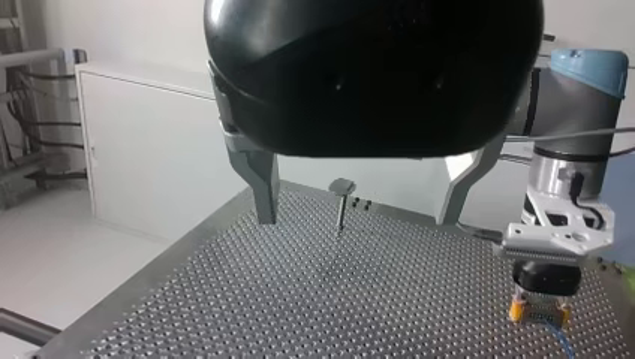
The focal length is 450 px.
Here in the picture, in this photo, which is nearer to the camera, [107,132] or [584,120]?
[584,120]

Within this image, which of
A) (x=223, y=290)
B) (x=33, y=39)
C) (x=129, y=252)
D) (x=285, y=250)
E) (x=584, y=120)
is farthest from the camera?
(x=33, y=39)

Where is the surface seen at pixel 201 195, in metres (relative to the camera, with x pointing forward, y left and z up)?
(1.831, 0.488, -0.006)

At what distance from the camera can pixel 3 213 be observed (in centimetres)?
208.6

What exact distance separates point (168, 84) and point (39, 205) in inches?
40.60

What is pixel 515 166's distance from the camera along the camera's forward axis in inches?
56.35

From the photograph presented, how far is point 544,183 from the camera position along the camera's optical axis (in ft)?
1.64

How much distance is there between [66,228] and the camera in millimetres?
2047

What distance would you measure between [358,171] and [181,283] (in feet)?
2.93

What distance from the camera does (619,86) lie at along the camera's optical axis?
45.7 cm

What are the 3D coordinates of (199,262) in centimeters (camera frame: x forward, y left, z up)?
(77.8, 21.0, -11.8)

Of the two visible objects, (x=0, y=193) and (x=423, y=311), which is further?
(x=0, y=193)

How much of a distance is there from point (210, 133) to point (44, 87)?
102.8 cm

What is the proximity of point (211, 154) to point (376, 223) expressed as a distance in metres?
0.95

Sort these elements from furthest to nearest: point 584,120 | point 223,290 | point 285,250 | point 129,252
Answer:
point 129,252
point 285,250
point 223,290
point 584,120

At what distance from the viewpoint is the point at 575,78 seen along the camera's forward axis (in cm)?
46.3

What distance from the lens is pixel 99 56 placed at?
2.02 m

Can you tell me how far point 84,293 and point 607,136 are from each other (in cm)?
173.7

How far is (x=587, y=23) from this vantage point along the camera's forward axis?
1.45 meters

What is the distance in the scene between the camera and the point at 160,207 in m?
1.93

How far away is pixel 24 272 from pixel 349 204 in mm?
1419

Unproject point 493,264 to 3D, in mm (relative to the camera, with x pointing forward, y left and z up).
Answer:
(892, -334, -138)

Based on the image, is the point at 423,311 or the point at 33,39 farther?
the point at 33,39
